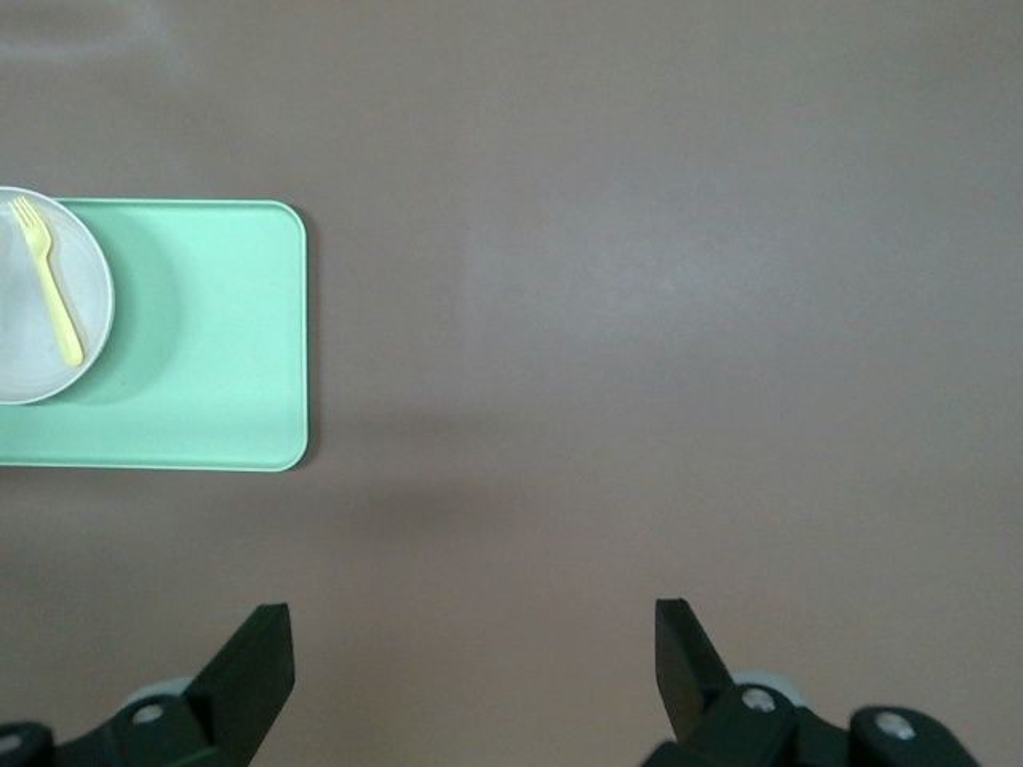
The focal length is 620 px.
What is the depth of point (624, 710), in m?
0.643
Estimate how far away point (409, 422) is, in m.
0.622
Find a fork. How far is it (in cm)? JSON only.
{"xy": [51, 288], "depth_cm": 60.9}
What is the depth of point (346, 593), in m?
0.640
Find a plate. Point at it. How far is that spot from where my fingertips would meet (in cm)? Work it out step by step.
Where the fingertips would meet: at (474, 611), depth ≈ 16.4 cm
Plate: at (24, 329), depth ≈ 61.8 cm
Forward = object depth - fingertip depth = 61.8 - 16.4 = 45.4 cm
Right of the fingertips ≈ -48.4 cm
Down from the fingertips ≈ -11.6 cm
Distance = sqrt(forward^2 + right^2 + down^2) = sqrt(45.4^2 + (-48.4)^2 + (-11.6)^2) = 67.4 cm
